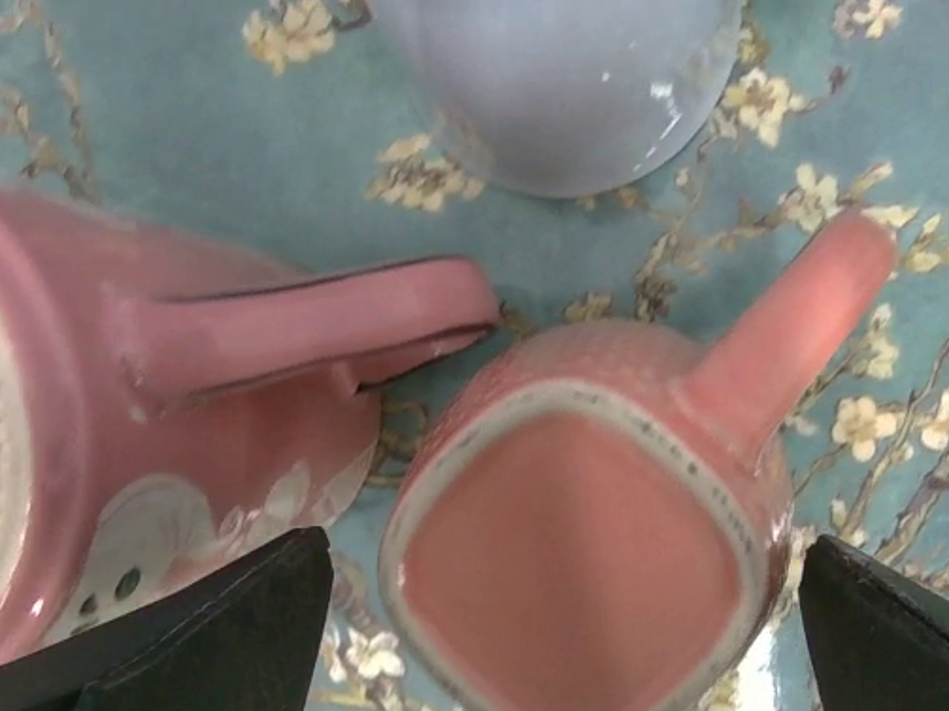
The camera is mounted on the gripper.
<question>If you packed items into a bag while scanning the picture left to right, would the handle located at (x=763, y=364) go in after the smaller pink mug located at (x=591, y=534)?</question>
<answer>Yes.</answer>
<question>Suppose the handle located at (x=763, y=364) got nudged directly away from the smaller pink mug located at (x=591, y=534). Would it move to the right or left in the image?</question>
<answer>Right.</answer>
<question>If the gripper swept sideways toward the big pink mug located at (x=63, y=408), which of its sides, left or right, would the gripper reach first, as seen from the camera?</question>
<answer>Right.</answer>
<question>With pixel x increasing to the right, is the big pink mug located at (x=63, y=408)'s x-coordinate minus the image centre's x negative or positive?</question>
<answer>Negative.</answer>
